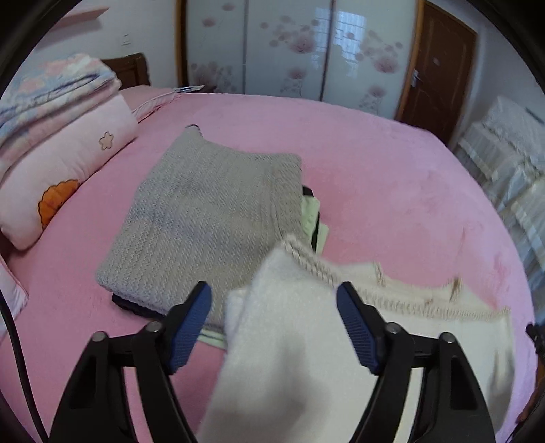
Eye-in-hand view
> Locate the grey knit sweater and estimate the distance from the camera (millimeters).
x=207, y=221, 256 mm
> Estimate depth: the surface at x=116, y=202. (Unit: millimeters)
392 mm
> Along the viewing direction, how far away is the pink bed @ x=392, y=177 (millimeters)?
508 mm
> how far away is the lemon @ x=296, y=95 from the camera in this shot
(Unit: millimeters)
I can't see the lemon here.
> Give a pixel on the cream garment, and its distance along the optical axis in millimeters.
x=299, y=341, 195 mm
